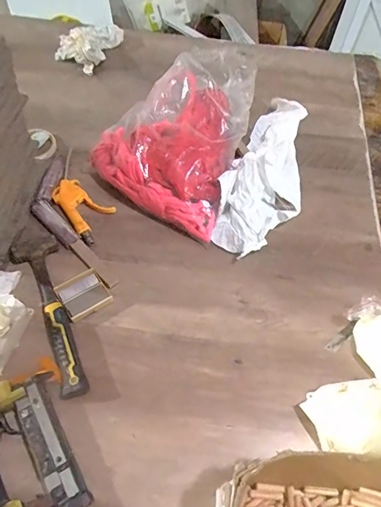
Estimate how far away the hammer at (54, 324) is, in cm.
61.0
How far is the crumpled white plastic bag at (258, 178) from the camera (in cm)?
75.9
